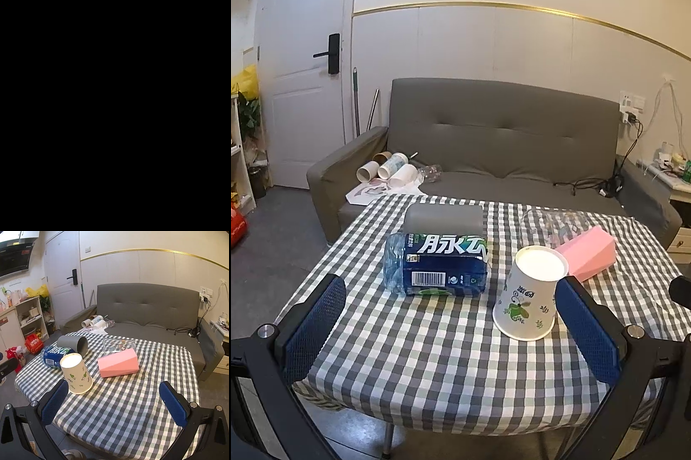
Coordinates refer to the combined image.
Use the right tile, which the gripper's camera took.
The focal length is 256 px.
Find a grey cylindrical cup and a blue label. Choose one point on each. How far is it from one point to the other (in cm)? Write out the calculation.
Grey cylindrical cup: at (445, 221), depth: about 32.3 cm
Blue label: at (436, 263), depth: about 25.7 cm
Difference across the image: about 3.9 cm
Depth difference = 32.3 - 25.7 = 6.6 cm
Straight-line distance = sqrt(difference across the image^2 + depth difference^2) = sqrt(3.9^2 + 6.6^2) = 7.7 cm
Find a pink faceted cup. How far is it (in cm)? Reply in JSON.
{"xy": [588, 252], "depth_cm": 28.3}
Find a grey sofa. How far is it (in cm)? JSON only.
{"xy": [501, 136], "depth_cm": 115.2}
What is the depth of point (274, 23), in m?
1.14
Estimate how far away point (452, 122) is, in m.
1.18
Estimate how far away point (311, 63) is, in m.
1.26
